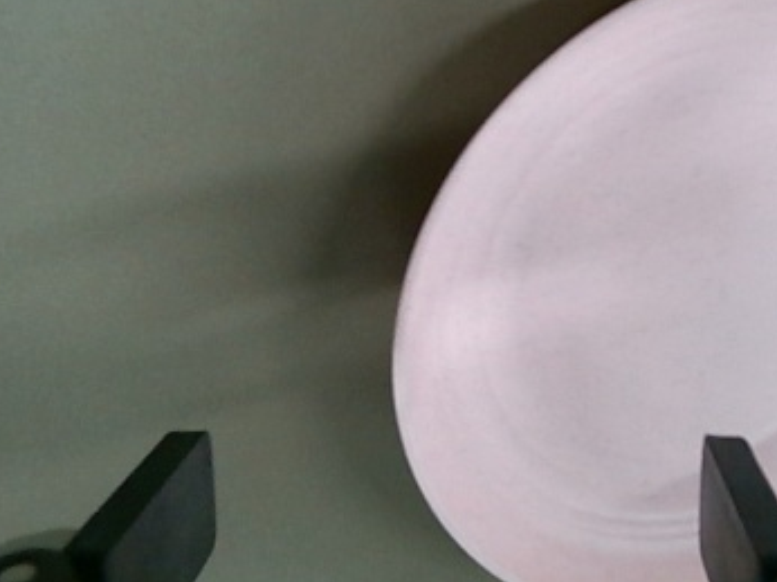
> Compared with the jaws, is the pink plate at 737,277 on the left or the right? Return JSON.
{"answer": "right"}
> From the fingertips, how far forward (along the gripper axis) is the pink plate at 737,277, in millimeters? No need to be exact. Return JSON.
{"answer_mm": 94}
